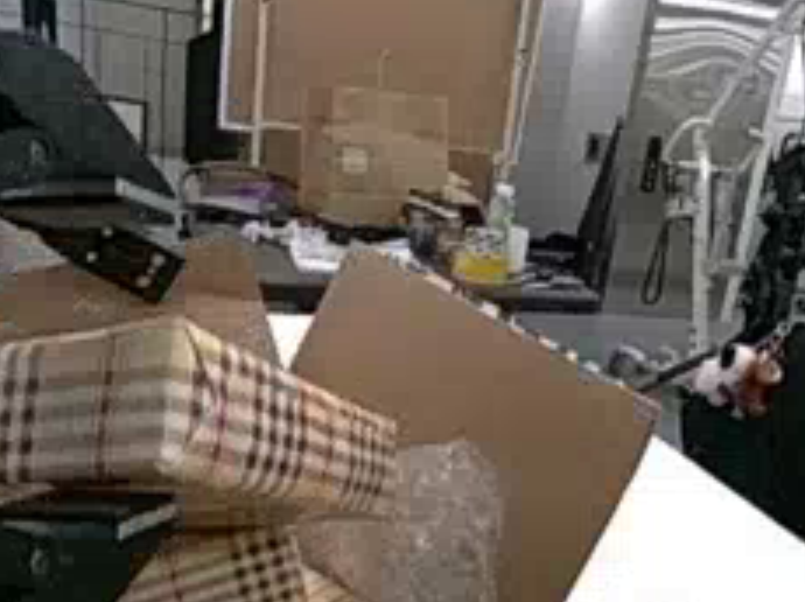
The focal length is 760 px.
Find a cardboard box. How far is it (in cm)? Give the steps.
Position in the image: (372, 155)
Endpoints: (302, 157), (446, 157)
Size in the image = 446 - 302 = 144 px
Real size ~ 35.8 cm
Distance = focal length * real size / size in the image = 760 * 35.8 / 144 = 188.9 cm
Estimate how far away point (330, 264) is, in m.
1.405
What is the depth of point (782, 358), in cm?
127.3
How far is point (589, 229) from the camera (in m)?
5.121
